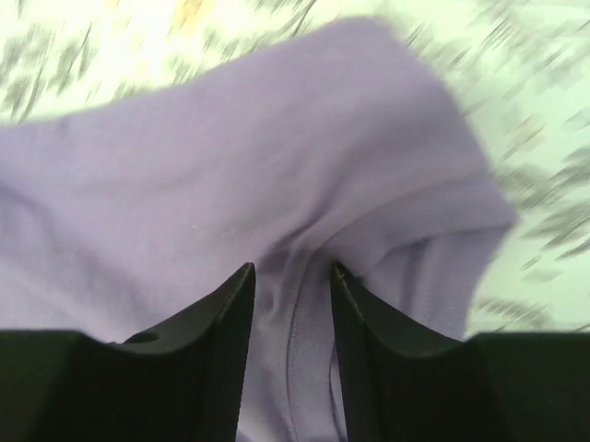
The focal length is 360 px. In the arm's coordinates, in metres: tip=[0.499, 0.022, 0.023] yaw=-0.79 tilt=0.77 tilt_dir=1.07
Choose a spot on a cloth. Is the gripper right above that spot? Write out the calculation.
Cloth: pixel (320, 149)
Where the gripper would land: (296, 267)
Gap right in the picture: about 0.010 m
Gap up in the picture: about 0.050 m
Picture right, in the arm's axes = (cos(yaw), sin(yaw)) = (cos(-0.79), sin(-0.79)) = (0.704, -0.710)
Picture up, in the arm's axes = (-sin(yaw), cos(yaw)) = (0.710, 0.704)
Move = gap right * picture right + gap up * picture up = 0.010 * (0.704, -0.710) + 0.050 * (0.710, 0.704) = (0.043, 0.028) m
Target = tip + move = (0.499, 0.022) + (0.043, 0.028) = (0.542, 0.050) m
Length of the move = sqrt(0.043^2 + 0.028^2) = 0.051 m
Lined up (within 0.02 m)? 0.051 >= 0.02, so no
